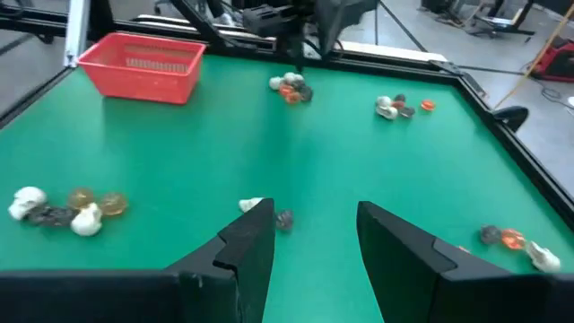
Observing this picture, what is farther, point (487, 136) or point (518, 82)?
point (518, 82)

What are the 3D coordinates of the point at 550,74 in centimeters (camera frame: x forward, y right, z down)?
(291.4, 262.6, -88.6)

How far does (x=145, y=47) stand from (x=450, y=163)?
1.703 feet

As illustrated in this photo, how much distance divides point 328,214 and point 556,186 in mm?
334

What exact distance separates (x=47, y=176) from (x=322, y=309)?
1.065 ft

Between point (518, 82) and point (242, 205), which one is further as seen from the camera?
point (518, 82)

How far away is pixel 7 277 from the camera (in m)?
0.035

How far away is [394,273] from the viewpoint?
0.073m

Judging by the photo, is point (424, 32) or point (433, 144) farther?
point (424, 32)

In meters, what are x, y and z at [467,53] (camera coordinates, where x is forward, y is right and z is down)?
(3.076, 1.888, -1.164)

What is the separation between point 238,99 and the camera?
481 millimetres

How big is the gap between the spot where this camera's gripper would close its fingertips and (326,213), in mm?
232

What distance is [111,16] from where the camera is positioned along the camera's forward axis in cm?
54.9

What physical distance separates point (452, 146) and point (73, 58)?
64.8cm

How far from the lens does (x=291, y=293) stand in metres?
0.263

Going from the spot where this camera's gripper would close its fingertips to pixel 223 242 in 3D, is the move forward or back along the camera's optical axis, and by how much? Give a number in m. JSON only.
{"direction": "back", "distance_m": 0.038}

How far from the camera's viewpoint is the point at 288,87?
508 mm

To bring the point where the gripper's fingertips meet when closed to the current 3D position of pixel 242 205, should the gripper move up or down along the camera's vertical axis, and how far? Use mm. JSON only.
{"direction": "down", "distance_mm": 28}

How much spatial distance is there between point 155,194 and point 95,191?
0.063 m

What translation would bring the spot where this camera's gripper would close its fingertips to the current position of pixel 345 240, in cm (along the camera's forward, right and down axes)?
(20.3, 4.8, 6.6)

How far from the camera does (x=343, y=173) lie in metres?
0.386

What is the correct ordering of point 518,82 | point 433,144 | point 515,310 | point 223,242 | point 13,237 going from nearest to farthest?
point 515,310
point 223,242
point 13,237
point 433,144
point 518,82

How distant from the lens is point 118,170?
0.338 m

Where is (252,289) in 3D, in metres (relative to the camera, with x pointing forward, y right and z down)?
(0.072, -0.009, 0.031)

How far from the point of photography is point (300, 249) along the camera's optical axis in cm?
29.7

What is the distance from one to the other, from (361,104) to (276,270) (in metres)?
0.347

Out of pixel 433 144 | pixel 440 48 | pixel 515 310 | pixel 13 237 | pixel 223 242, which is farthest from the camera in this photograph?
pixel 440 48
